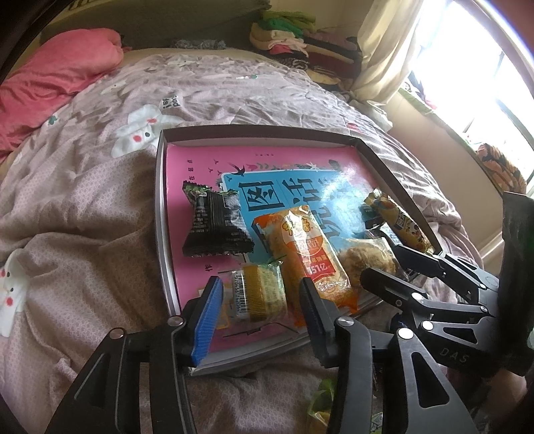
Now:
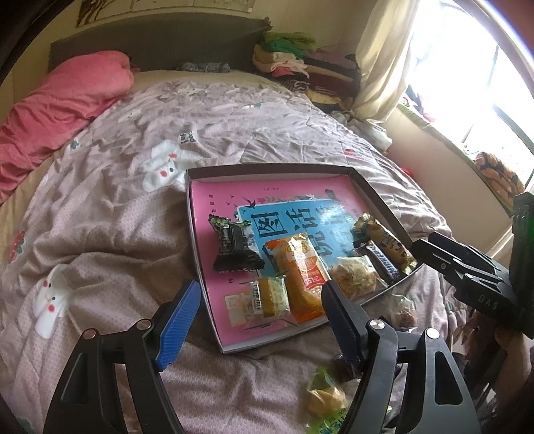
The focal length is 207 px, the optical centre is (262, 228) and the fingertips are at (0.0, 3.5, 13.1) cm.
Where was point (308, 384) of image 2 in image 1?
[309, 405]
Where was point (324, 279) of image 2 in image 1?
[334, 267]
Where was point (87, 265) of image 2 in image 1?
[40, 249]
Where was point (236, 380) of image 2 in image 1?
[212, 409]
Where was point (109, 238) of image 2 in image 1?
[62, 214]
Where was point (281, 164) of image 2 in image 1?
[277, 127]
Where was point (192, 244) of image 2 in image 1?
[156, 218]
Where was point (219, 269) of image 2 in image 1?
[191, 252]
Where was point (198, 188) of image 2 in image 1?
[175, 152]
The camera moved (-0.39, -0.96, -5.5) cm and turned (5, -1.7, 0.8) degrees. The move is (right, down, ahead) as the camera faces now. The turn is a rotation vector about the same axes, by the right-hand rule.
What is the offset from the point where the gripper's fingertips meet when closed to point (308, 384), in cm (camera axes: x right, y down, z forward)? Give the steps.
Same point in image 1: (309, 405)
Lens distortion: too large to triangulate
Depth by eye ~ 14.5 cm
Right of the camera ~ 4.1 cm
Down from the camera ~ 14.2 cm
From the fingertips = (right, down, depth) - fingertips = (4.1, 14.2, 14.5) - (0.0, 3.5, 13.1) = (4.1, 10.7, 1.4) cm
Between the fingers? no
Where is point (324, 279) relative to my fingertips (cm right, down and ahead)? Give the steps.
Same point in image 1: (334, 267)
Lens distortion: small
Without the rotation = (334, 267) rotated by (-5, 1.7, -0.8) degrees = (343, 286)
Disparity in x = 343 - 324 = 19 px
Pixels from centre = 343 - 262 = 81 px
Depth = (focal length * move right - pixels from centre * move ahead) / disparity = (207 * (-0.39) - 81 * (-5.5)) / 19 = (-80.73 - (-445.5)) / 19 = 364.77 / 19 = 19.2 cm
Right of the camera ~ 6.1 cm
Down from the camera ~ 5.0 cm
From the fingertips = (right, down, depth) - fingertips = (6.1, 5.0, 19.2) - (0.0, 3.5, 13.1) = (6.1, 1.5, 6.1) cm
Between the fingers? no
